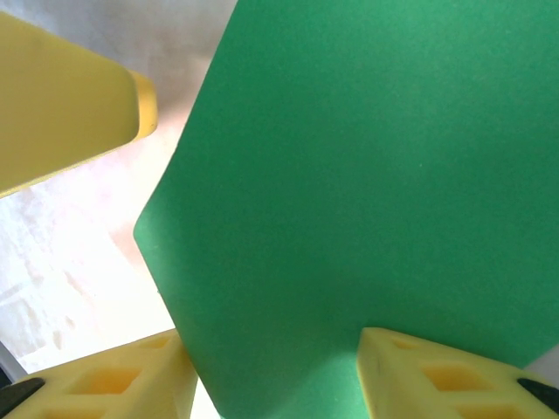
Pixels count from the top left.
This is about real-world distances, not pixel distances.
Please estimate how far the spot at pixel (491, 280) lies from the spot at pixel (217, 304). From the spot at pixel (491, 280) to the spot at pixel (217, 304) it is 6.5 cm.
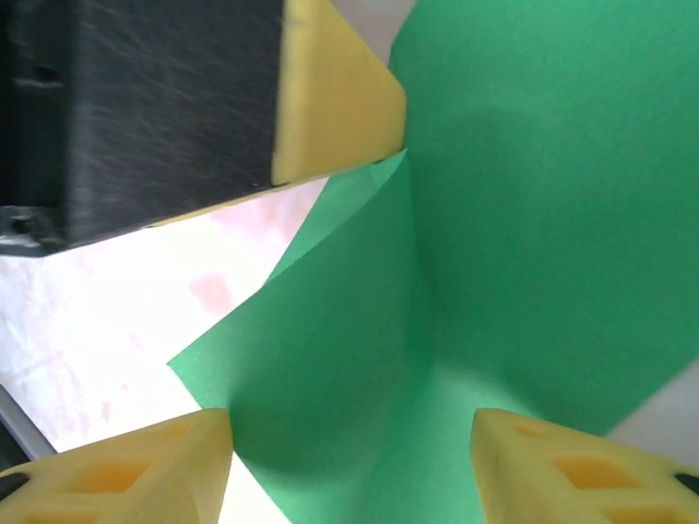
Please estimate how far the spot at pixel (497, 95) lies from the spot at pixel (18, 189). From the spot at pixel (497, 95) to the spot at pixel (18, 189) it is 9.4 cm.
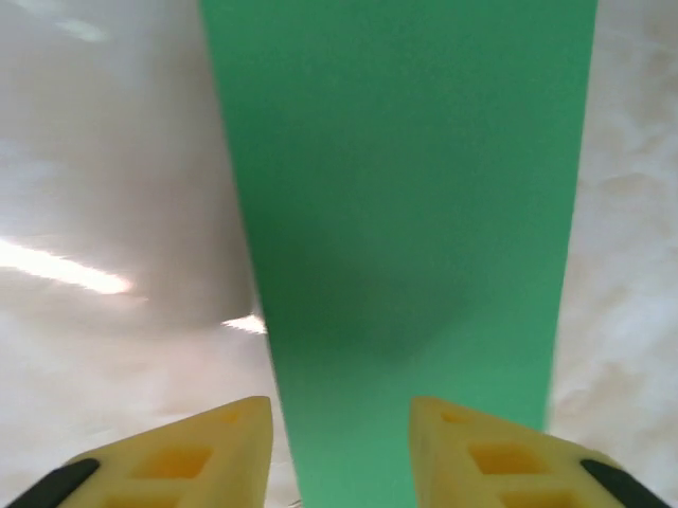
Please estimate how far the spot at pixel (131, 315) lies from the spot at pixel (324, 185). From the spot at pixel (131, 315) to the spot at pixel (324, 185) it is 5.7 cm.
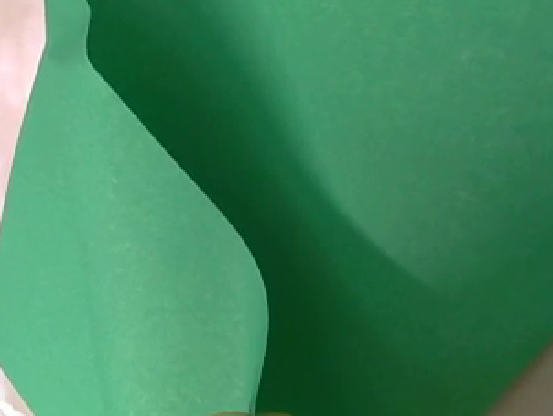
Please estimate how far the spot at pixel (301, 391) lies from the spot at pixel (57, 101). From the spot at pixel (301, 391) to the spot at pixel (57, 101) it is 6.6 cm.
